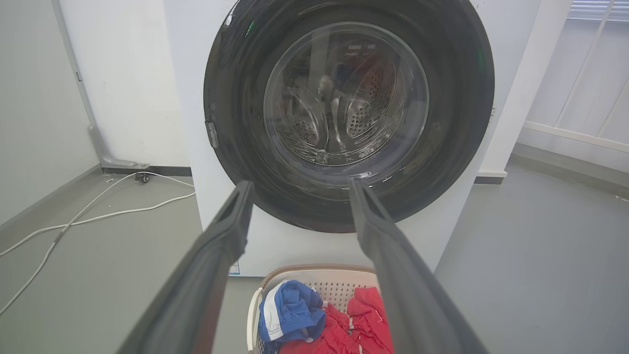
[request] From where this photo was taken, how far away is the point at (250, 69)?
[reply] Approx. 39cm.
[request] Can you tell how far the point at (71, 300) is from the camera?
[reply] Approx. 59cm.
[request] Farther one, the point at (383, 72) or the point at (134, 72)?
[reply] The point at (134, 72).
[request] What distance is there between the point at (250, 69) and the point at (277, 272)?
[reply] Approx. 41cm.
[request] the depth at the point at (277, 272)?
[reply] Approx. 52cm.
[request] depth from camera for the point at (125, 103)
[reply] Approx. 100cm.
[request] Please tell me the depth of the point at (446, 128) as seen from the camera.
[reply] Approx. 43cm.
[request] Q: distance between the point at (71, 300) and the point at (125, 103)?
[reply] Approx. 76cm.
